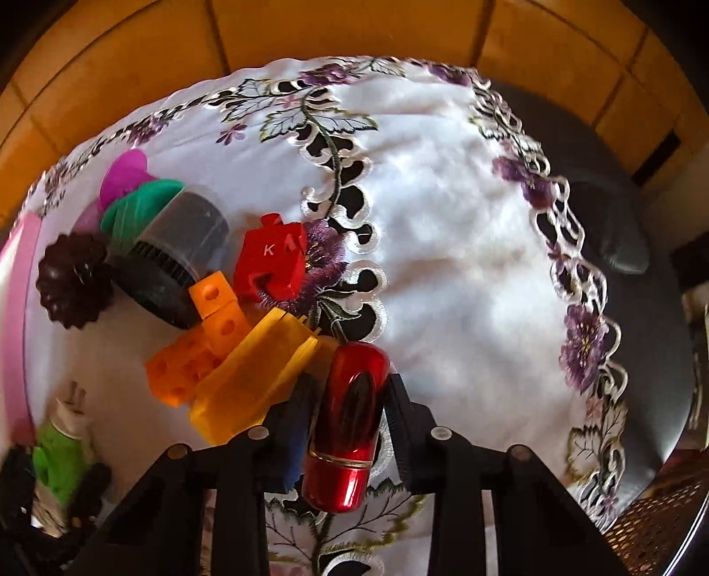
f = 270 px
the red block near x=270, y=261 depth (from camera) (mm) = 125
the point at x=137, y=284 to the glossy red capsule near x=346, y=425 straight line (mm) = 106
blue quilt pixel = Blue quilt not found
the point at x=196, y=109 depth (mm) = 193
